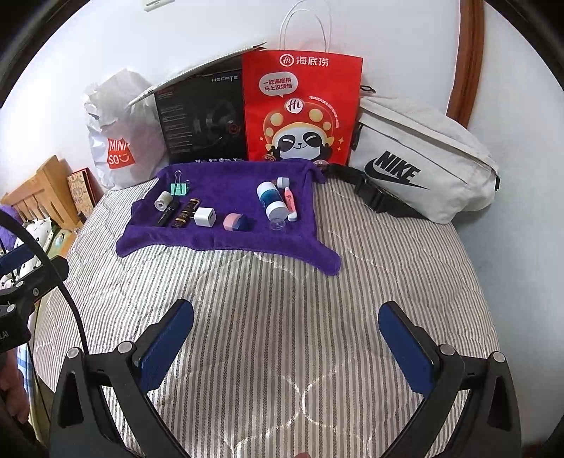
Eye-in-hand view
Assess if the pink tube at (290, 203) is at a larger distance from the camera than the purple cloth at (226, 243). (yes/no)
yes

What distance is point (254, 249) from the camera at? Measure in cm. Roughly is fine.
33 centimeters

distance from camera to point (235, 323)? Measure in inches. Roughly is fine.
10 inches

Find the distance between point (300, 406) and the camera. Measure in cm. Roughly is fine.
19 centimeters

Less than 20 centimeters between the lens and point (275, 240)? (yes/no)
no

